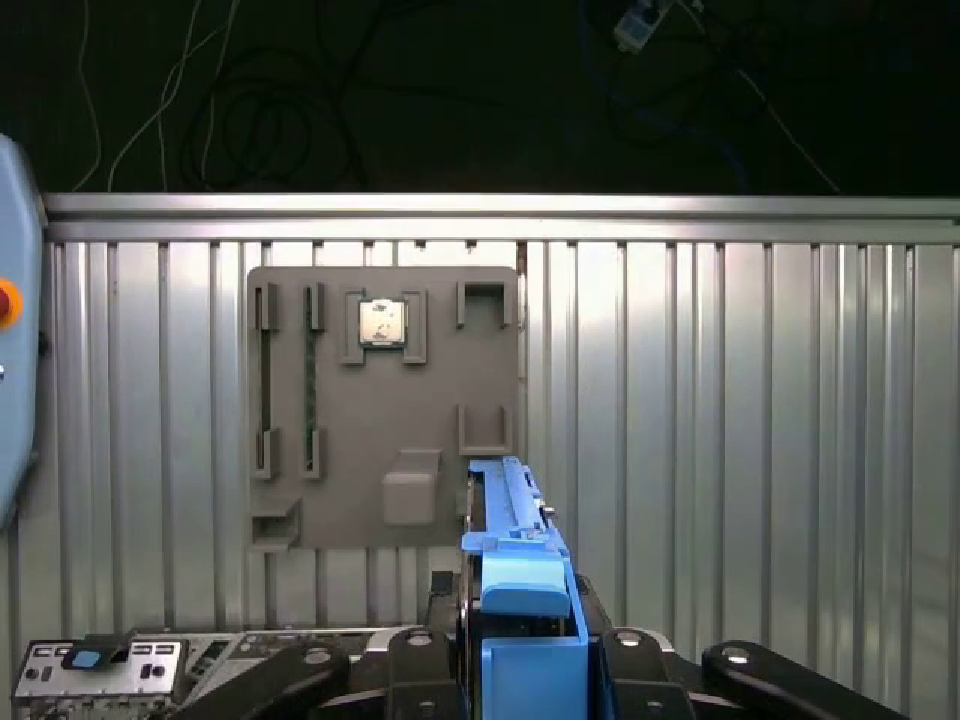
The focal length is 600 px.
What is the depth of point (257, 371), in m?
0.446
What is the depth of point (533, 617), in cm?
12.1
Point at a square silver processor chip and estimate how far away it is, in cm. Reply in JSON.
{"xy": [381, 315], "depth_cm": 44.3}
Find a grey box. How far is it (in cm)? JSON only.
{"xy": [384, 371], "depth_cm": 45.4}
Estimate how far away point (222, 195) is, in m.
0.457
